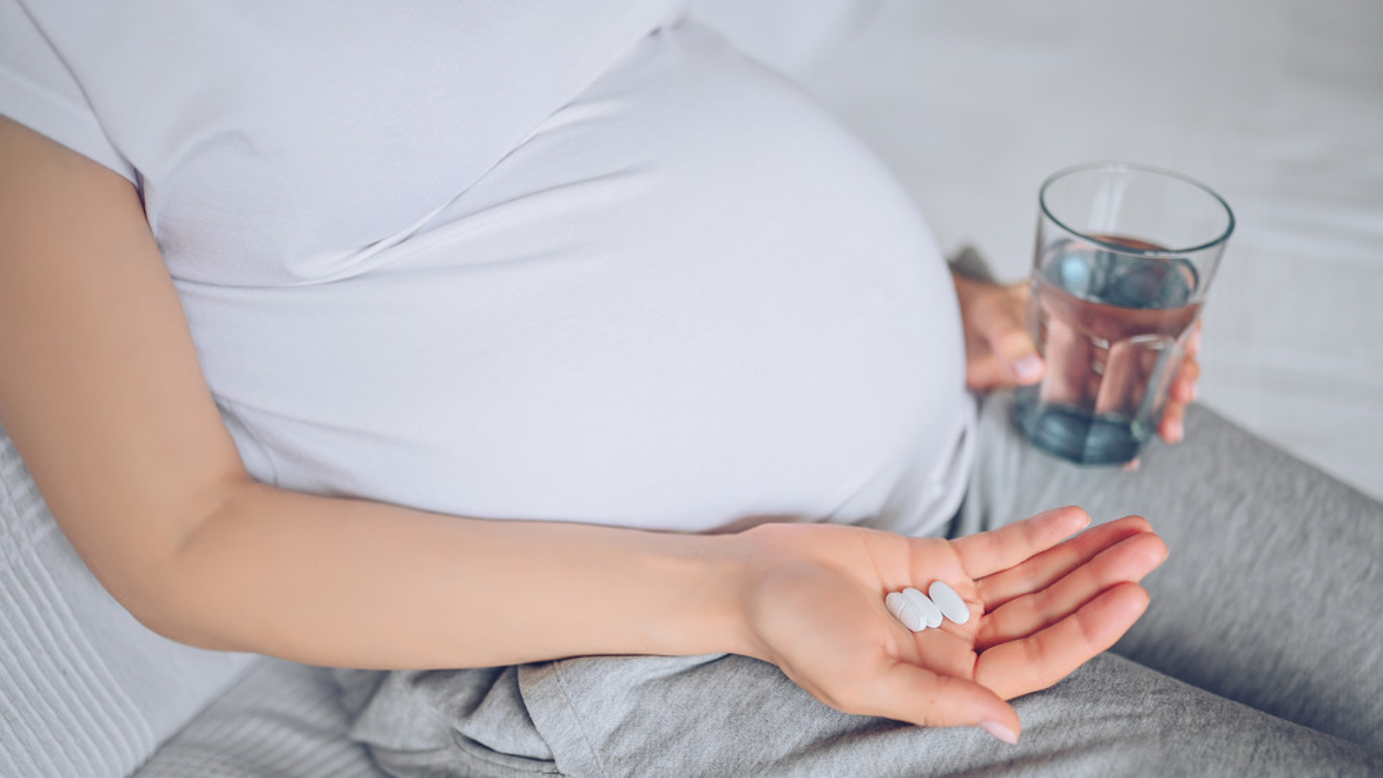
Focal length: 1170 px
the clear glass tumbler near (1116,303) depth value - 42.1 cm
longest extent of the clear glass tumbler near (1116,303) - 11.3 cm
